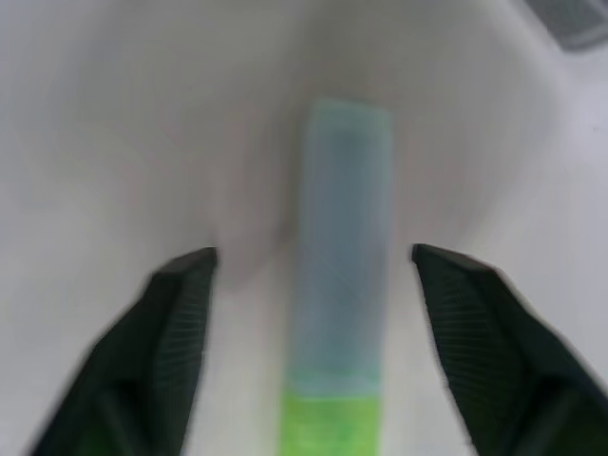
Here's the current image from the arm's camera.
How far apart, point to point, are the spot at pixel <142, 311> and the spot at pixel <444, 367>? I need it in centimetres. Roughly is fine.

About 6cm.

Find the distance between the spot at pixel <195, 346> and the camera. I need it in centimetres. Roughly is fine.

About 8cm.

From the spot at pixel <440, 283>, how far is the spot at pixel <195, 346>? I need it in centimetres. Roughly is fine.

About 6cm.

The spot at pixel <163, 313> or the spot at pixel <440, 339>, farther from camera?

The spot at pixel <440, 339>.

